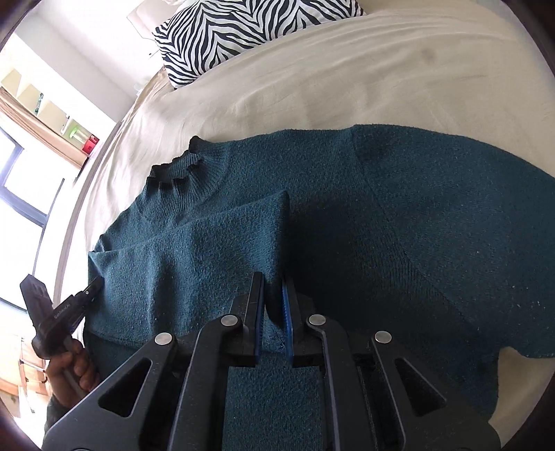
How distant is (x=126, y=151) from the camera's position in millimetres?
453

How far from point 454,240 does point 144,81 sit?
83.62 inches

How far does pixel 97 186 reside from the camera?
1.533 feet

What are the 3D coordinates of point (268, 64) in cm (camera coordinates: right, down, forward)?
(-0.1, -27.1, 29.1)

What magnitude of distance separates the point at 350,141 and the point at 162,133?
361 mm

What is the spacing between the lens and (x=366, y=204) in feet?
0.41

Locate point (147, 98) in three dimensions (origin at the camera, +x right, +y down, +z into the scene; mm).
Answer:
(-475, -491, 635)

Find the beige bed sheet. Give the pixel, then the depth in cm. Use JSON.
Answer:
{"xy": [312, 86], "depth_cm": 20.6}

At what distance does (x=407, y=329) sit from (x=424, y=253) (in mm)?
42

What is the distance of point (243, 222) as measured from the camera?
0.492ft

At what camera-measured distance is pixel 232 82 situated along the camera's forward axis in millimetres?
312

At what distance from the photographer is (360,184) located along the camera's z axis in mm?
131

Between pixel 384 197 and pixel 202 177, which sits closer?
pixel 384 197

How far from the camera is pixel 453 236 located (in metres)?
0.09

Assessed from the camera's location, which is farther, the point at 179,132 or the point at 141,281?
the point at 179,132

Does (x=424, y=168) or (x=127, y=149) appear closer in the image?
(x=424, y=168)

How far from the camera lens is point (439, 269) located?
8.9cm

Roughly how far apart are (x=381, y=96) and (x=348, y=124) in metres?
0.05

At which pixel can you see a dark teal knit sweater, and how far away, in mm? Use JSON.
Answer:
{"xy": [398, 222], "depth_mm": 110}
